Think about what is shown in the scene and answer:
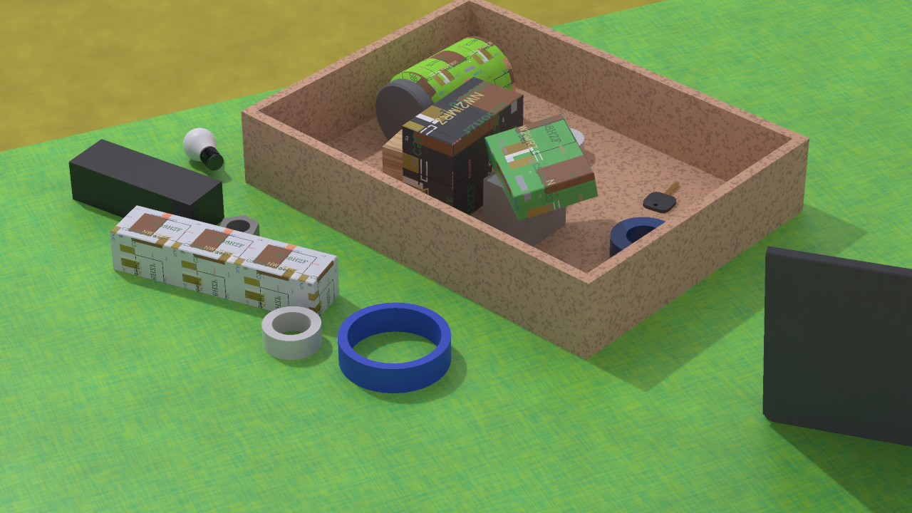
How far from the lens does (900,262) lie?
204.3cm

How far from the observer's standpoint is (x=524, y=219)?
2.01 meters

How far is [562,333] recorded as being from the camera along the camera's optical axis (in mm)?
1933

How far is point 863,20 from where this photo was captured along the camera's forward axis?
2.40 metres

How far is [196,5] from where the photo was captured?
3.72 meters

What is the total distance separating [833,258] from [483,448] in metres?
0.32

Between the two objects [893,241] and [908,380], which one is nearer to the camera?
[908,380]

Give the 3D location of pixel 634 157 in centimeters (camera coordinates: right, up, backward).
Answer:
(16.3, 9.1, -218.1)

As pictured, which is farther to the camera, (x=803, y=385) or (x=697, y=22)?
(x=697, y=22)

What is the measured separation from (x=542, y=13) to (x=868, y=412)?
195.2 cm

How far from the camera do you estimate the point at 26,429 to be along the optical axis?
1.85 m

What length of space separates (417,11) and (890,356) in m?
2.04

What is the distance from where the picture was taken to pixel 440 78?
215.3cm

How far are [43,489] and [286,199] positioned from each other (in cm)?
42.8

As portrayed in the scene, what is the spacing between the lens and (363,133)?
2.22 meters

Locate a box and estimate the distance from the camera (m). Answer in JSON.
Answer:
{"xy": [223, 261], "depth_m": 1.977}

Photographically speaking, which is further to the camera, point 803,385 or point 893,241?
point 893,241

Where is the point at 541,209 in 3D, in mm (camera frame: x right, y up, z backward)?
(72, 40, -2005)
